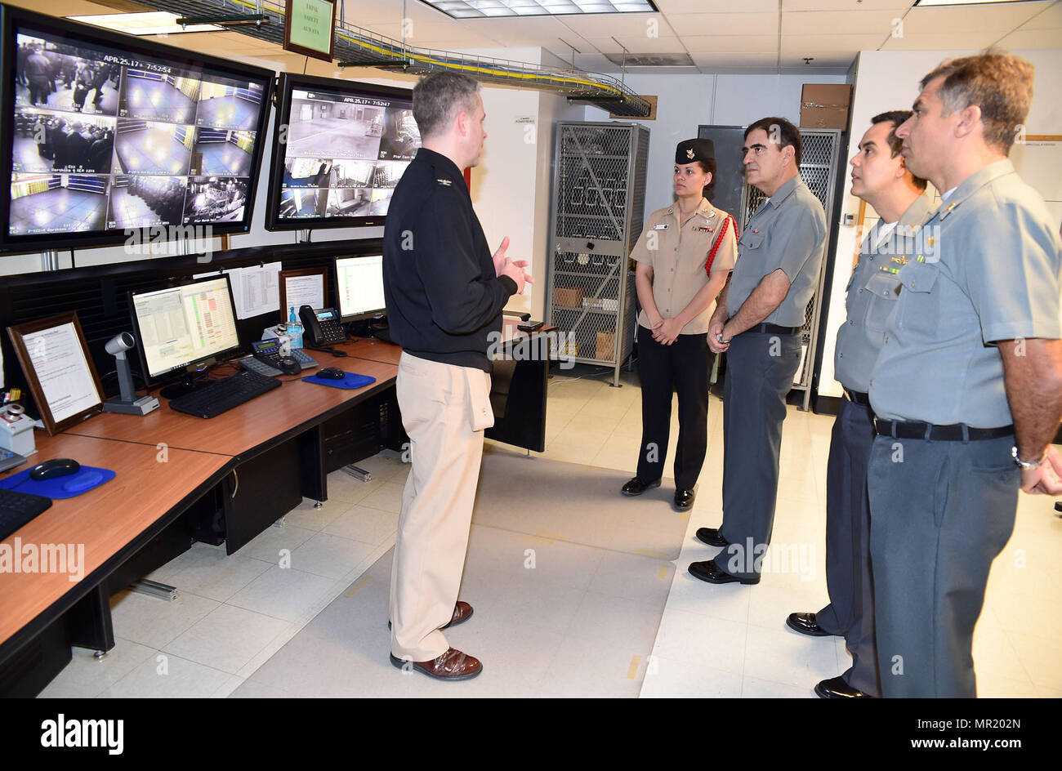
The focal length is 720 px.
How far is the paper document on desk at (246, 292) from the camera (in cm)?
317.8
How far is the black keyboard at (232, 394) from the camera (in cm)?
260.9
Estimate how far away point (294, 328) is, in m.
3.267
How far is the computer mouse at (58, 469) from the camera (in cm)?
187.7
